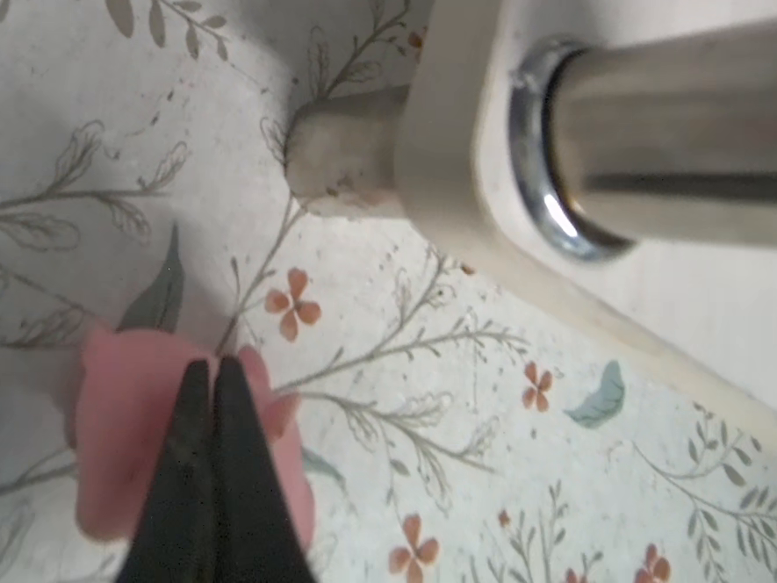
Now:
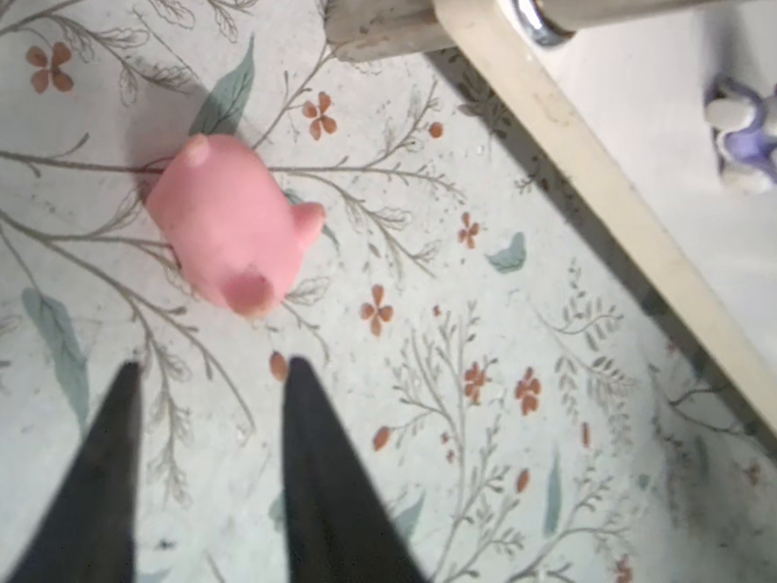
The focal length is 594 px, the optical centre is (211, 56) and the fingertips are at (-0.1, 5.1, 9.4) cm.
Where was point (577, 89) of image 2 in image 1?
[662, 321]
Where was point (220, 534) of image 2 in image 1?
out of view
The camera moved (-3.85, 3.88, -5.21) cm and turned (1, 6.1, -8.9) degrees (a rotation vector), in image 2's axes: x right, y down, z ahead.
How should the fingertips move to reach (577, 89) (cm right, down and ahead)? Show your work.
In image 1: (662, 321)
Lens distortion: small
With the camera's turn undone = (662, 321) rotated by (-1, -6.1, 8.9) degrees = (530, 374)
Parallax in y = 374 - 89 = 285 px
Pixels from centre = 374 - 56 = 318 px
Depth = (focal length · move down - pixels from centre · move ahead) / parallax = (594 · 3.88 - 318 · (-5.21)) / 285 = (2304.72 - (-1656.78)) / 285 = 3961.5 / 285 = 13.9 cm
Right of the camera = (x - centre x) · depth / focal length = (577 - 211) · 13.9 / 594 = 8.6 cm
Down from the camera = (y - centre y) · depth / focal length = (89 - 56) · 13.9 / 594 = 0.8 cm
From the fingertips = (right, down, depth) - fingertips = (8.6, 0.8, 13.9) - (-0.1, 5.1, 9.4) = (8.7, -4.3, 4.5) cm
Is that point where the fingertips would close? no
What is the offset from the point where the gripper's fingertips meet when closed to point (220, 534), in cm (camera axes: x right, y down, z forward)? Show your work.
In image 1: out of view, so can't triangulate
Depth ≈ 15.3 cm
Right of the camera ≈ 0.2 cm
Down from the camera ≈ 11.6 cm
From the fingertips = (right, down, depth) - fingertips = (0.2, 11.6, 15.3) - (-0.1, 5.1, 9.4) = (0.3, 6.5, 5.9) cm
Is that point where the fingertips would close? no
